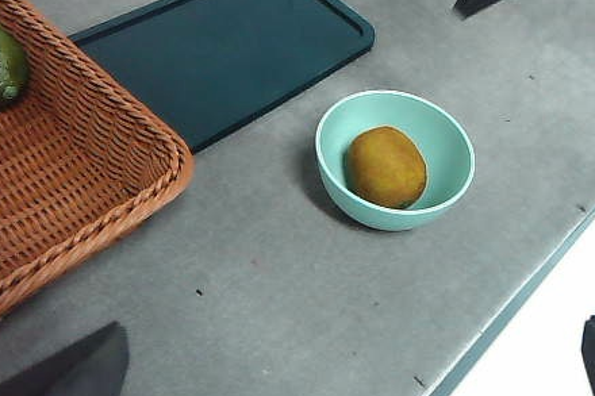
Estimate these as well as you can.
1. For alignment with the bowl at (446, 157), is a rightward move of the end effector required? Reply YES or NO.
YES
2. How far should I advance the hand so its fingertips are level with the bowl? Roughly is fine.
36 cm
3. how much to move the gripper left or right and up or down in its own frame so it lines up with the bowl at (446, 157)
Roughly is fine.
right: 7 cm / down: 8 cm
